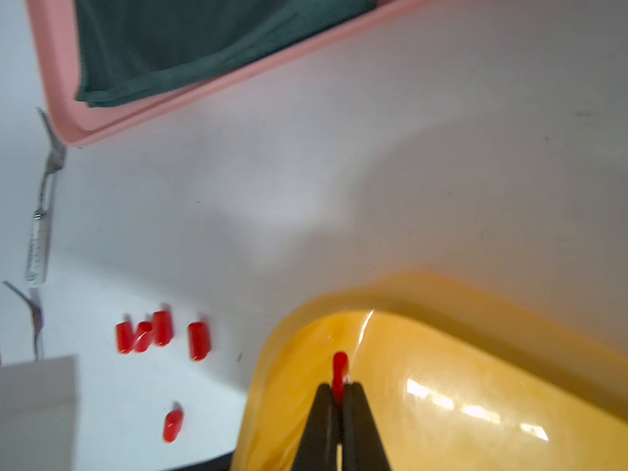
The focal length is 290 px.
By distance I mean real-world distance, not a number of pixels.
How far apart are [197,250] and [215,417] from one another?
11.7cm

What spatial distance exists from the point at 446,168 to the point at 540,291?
0.195ft

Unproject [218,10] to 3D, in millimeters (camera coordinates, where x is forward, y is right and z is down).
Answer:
(158, -50, -111)

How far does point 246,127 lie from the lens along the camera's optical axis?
0.172 metres

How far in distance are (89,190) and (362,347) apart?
0.259 m

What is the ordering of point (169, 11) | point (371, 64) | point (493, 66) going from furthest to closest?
point (169, 11)
point (371, 64)
point (493, 66)

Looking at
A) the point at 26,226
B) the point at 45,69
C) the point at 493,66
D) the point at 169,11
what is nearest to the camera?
the point at 493,66

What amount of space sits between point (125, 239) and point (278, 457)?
0.643 feet

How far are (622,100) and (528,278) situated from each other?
6.6cm

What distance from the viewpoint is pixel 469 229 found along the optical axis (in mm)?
122

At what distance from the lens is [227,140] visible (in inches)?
7.13

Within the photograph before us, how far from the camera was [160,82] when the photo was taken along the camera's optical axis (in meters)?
0.187

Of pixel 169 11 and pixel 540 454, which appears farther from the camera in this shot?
pixel 169 11

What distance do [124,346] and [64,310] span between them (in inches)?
4.53

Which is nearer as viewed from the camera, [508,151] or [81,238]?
[508,151]

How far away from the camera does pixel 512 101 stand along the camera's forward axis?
10.8 cm

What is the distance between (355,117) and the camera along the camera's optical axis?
0.140m

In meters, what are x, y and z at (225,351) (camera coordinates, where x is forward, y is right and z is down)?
(0.210, -0.060, 0.074)

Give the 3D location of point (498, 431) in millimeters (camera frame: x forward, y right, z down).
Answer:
(120, 78, 77)

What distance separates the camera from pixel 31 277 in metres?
0.320

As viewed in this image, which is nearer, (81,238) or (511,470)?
(511,470)

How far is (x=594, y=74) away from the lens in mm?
95

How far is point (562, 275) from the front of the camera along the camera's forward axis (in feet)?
0.354
